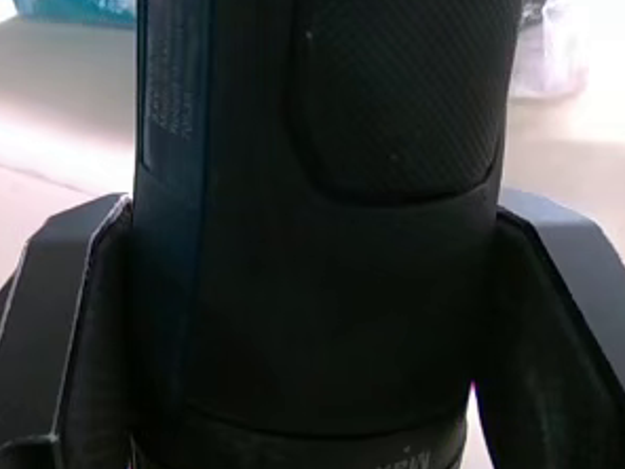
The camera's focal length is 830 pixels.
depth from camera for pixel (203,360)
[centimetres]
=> 7.8
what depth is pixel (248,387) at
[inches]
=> 3.0
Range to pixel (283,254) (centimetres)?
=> 7.2
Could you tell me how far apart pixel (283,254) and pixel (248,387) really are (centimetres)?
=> 1.4
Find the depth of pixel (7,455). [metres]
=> 0.058
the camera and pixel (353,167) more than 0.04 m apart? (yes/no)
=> yes
